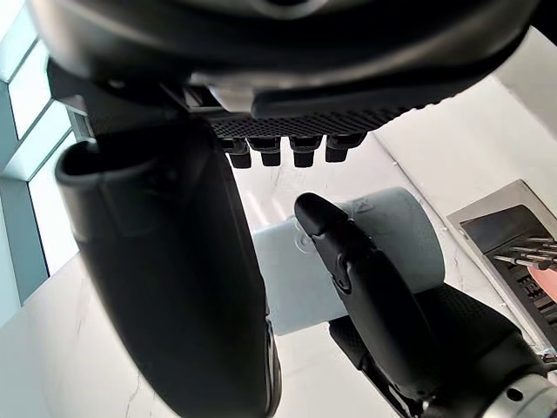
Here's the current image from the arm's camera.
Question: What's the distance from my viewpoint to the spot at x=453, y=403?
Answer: The spot at x=453, y=403 sits about 11.8 centimetres away.

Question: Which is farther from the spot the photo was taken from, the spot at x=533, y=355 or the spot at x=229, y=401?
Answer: The spot at x=533, y=355 is deeper.

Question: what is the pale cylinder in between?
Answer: the black gripper fingers

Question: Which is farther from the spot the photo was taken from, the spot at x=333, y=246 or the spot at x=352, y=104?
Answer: That would be the spot at x=333, y=246.

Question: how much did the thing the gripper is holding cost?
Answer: can't tell from the photo

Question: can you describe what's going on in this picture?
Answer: a black robot hand fills much of the view, with its fingers around a pale, smooth cylindrical object. behind it is a white, marble-like surface, with bright window-like panels on the left. on the right there's a metal-edged opening with some dark thin things and a bit of pinkish red in it.

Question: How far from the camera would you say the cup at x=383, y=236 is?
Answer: 16.0 centimetres from the camera.

